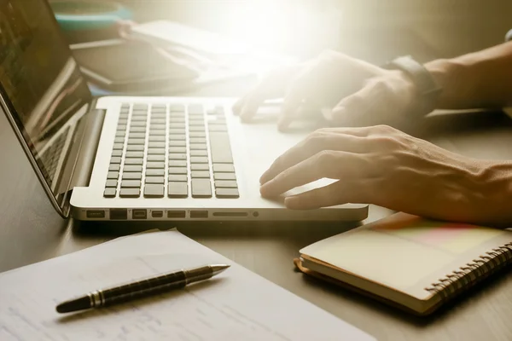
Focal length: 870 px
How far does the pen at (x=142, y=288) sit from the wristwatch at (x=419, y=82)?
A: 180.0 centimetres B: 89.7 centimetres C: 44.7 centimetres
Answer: C: 44.7 centimetres
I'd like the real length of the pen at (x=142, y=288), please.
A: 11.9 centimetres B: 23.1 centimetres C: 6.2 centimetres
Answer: A: 11.9 centimetres
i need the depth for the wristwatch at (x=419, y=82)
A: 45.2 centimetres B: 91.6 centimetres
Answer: B: 91.6 centimetres
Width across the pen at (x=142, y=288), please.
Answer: 1.2 centimetres
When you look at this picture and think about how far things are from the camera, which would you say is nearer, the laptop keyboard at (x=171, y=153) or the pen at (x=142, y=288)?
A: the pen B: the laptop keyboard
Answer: A: the pen
